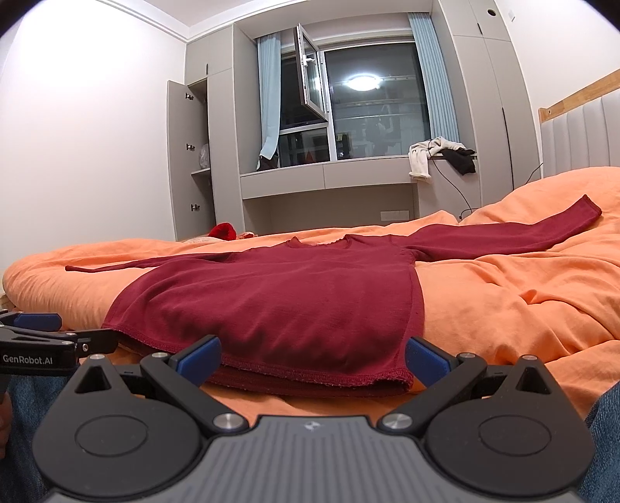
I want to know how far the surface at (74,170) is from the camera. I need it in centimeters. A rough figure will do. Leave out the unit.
128
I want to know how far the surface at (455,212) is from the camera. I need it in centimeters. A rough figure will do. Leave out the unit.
183
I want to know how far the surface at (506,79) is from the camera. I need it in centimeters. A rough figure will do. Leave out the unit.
146
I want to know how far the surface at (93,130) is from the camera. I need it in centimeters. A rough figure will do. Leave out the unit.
136
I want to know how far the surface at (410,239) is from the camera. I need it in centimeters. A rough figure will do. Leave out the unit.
55
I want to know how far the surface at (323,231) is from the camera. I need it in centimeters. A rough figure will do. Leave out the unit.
91
